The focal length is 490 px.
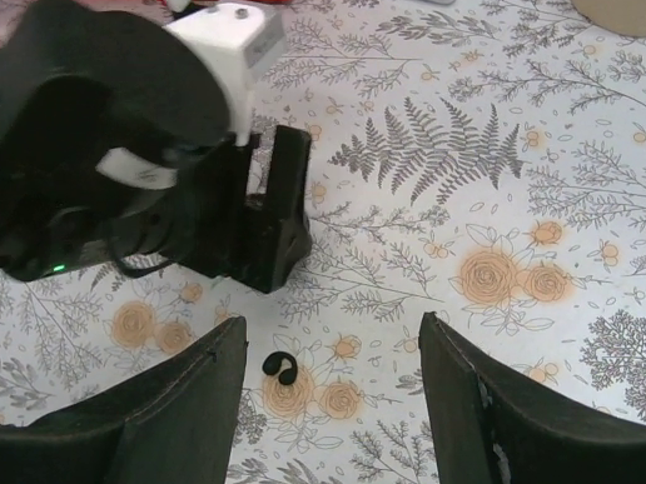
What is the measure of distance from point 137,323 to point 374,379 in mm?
205

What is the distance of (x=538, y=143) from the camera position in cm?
38.9

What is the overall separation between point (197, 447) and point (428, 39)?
433 mm

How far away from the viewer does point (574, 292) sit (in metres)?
0.344

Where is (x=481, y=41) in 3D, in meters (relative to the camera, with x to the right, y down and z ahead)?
(0.139, -0.175, 0.434)

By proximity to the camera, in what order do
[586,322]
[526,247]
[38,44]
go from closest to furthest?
1. [38,44]
2. [586,322]
3. [526,247]

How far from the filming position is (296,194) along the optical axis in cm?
28.2

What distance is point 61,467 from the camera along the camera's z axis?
2.01 inches

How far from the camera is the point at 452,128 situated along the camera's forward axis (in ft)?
1.350

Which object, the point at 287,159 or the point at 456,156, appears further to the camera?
the point at 456,156

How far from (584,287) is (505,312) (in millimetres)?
58

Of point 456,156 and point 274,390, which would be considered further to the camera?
point 456,156

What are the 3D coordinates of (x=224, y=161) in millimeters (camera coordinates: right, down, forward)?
(-53, -43, 271)

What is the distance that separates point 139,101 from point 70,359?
331mm

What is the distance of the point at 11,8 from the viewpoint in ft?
1.940

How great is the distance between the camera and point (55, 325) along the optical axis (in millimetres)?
430

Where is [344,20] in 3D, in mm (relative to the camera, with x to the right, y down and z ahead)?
(21, -210, 476)

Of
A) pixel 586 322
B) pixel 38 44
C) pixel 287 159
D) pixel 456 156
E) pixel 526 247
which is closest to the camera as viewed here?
pixel 38 44

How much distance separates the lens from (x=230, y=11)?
25.6 cm

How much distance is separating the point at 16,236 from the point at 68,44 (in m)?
0.085

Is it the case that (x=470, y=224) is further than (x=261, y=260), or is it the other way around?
(x=470, y=224)

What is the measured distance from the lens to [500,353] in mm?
341

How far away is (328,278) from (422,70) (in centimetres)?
20.4
